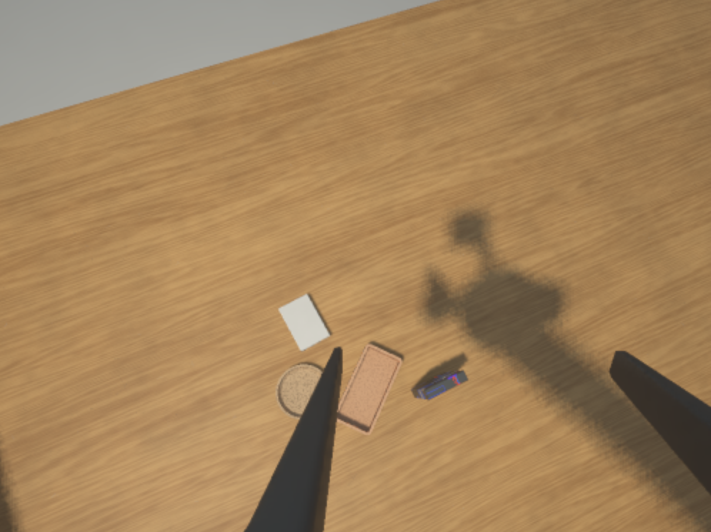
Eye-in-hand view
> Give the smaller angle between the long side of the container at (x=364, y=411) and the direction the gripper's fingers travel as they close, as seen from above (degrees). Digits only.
66
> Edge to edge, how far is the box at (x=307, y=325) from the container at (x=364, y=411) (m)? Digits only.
0.041
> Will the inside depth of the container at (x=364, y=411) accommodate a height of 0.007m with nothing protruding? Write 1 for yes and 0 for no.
1
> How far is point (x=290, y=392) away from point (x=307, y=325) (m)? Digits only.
0.075
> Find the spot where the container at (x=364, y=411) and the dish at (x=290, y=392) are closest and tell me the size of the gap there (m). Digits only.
0.011
